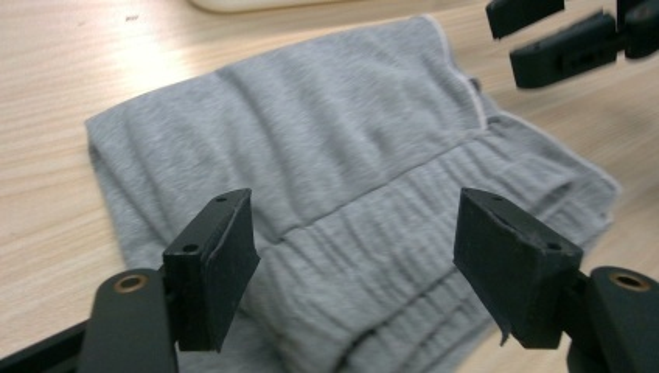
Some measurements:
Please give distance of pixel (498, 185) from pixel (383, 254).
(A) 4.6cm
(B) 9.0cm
B
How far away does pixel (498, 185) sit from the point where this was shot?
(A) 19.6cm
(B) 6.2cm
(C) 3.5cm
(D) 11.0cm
A
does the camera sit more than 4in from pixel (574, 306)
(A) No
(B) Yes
A
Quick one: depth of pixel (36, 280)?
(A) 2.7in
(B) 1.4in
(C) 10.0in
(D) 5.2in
D
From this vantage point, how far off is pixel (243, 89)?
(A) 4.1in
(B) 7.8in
B
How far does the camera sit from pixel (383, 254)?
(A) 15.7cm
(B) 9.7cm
A
